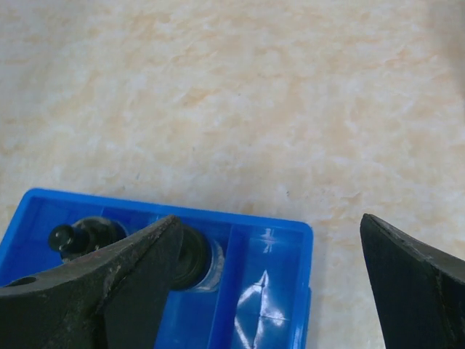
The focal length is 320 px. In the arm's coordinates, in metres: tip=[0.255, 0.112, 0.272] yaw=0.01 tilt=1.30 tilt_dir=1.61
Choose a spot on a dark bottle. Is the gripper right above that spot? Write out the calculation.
Dark bottle: at (76, 239)
Going straight down, the gripper lands at: (296, 271)
Offset right in the image ≈ -0.194 m
Offset up in the image ≈ 0.022 m
Image right, in the arm's axes = (cos(yaw), sin(yaw)) = (cos(0.01), sin(0.01)) = (1.000, 0.010)
Image up, in the arm's axes = (-sin(yaw), cos(yaw)) = (-0.010, 1.000)
Move = offset right × image right + offset up × image up = -0.194 × (1.000, 0.010) + 0.022 × (-0.010, 1.000) = (-0.194, 0.020) m
Goal = tip + move = (0.255, 0.112) + (-0.194, 0.020) = (0.061, 0.132) m
Distance to move = √((-0.194)² + 0.020²) = 0.195 m
Lined up (within 0.02 m)? 0.195 ≥ 0.02, so no
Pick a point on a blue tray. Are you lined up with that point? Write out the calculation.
Blue tray: at (252, 315)
Going straight down, the gripper lands at: (296, 271)
Offset right in the image ≈ -0.058 m
Offset up in the image ≈ -0.040 m
Image right, in the arm's axes = (cos(yaw), sin(yaw)) = (cos(0.01), sin(0.01)) = (1.000, 0.010)
Image up, in the arm's axes = (-sin(yaw), cos(yaw)) = (-0.010, 1.000)
Move = offset right × image right + offset up × image up = -0.058 × (1.000, 0.010) + (-0.040) × (-0.010, 1.000) = (-0.058, -0.041) m
Goal = tip + move = (0.255, 0.112) + (-0.058, -0.041) = (0.197, 0.071) m
Distance to move = √((-0.058)² + (-0.041)²) = 0.071 m
Lined up (within 0.02 m)? 0.071 ≥ 0.02, so no
